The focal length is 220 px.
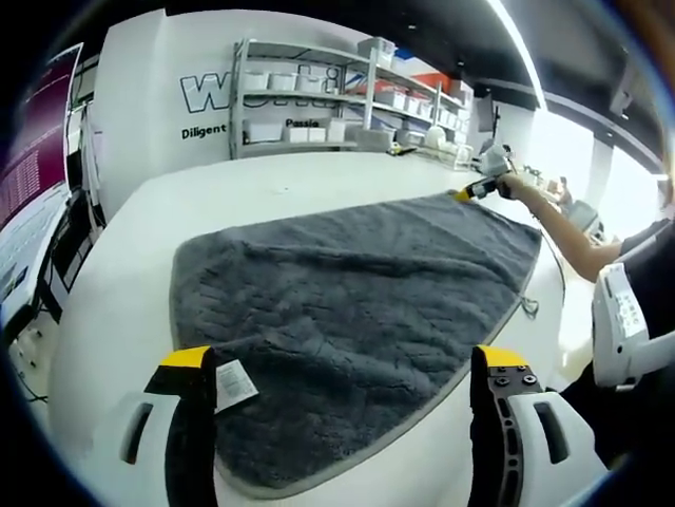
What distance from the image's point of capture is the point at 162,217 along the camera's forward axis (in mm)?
360

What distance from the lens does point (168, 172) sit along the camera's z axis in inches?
71.15

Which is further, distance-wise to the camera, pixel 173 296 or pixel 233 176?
pixel 233 176

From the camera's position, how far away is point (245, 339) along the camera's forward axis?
15.1 cm

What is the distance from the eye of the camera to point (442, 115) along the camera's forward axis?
321.7 cm

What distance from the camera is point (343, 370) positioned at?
139 millimetres

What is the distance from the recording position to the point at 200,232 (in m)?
0.31

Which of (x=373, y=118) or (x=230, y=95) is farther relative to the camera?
(x=373, y=118)

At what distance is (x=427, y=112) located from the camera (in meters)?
3.02

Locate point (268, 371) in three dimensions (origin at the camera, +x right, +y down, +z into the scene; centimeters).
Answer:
(-5.0, 8.1, 13.1)

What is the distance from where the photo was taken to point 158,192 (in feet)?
1.65

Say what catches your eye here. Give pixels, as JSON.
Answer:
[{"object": "white bench", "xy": [116, 306]}]

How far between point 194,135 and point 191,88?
596 mm

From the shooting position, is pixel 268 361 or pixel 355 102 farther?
pixel 355 102

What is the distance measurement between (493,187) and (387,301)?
49.3 centimetres

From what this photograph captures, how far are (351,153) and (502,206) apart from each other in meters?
0.87

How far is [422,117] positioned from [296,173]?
132.19 inches

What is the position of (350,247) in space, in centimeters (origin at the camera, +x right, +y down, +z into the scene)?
(1.2, -0.6, 28.9)
